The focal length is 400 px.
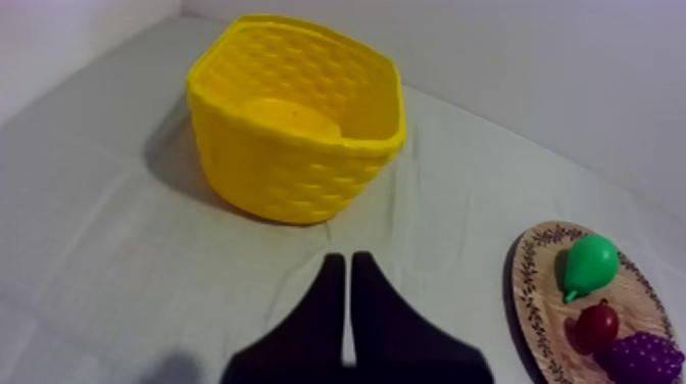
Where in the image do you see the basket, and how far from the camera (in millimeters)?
(290, 178), 314 millimeters

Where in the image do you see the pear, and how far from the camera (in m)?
(590,267), 0.391 m

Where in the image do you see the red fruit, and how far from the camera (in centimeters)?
[597,328], 34.2 centimeters

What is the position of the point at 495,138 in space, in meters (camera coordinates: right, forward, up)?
(0.263, 0.639, 0.098)

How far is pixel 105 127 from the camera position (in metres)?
0.387

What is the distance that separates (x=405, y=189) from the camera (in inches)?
18.33

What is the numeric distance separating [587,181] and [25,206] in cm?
86.0

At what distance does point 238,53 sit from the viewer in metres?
0.410

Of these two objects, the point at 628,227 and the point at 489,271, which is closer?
the point at 489,271

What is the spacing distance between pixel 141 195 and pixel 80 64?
0.265 m

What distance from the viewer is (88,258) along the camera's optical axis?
0.915 feet

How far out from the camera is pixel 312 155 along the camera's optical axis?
0.296 m

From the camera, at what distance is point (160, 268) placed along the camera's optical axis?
29.9 cm

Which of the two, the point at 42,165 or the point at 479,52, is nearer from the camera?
the point at 42,165

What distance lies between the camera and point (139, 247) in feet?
1.002

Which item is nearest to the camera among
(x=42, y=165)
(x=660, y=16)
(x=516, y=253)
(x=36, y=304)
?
(x=36, y=304)

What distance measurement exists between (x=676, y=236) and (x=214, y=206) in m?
0.932

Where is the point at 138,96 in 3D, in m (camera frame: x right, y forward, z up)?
(-0.257, 0.439, 0.124)

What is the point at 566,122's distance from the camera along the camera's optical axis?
655mm

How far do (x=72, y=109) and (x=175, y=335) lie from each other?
0.312 metres
